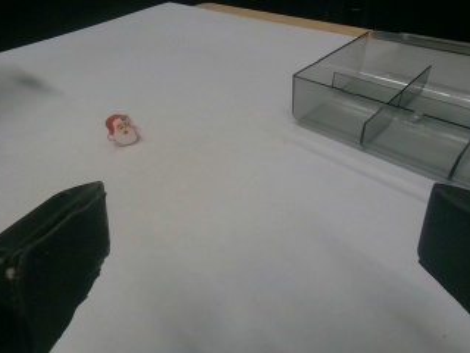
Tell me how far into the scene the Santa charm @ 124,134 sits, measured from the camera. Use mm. 260 mm
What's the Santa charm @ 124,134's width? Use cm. 2.1 cm
